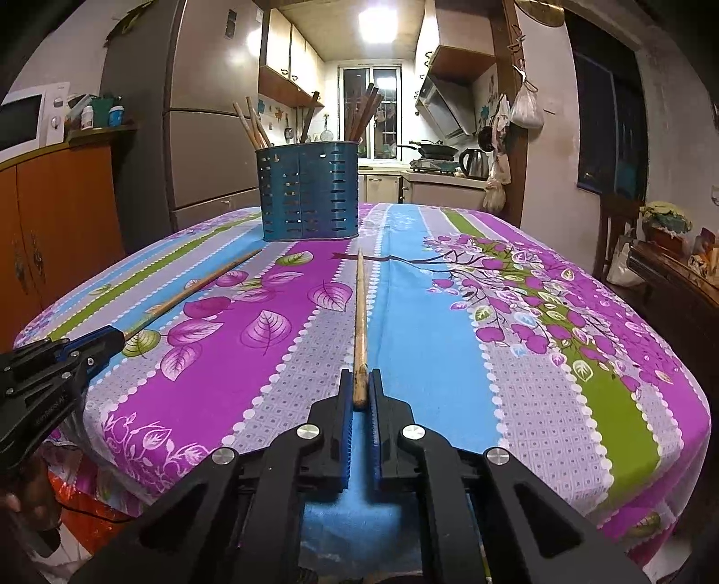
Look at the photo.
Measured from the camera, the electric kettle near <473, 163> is 1.48 m away.
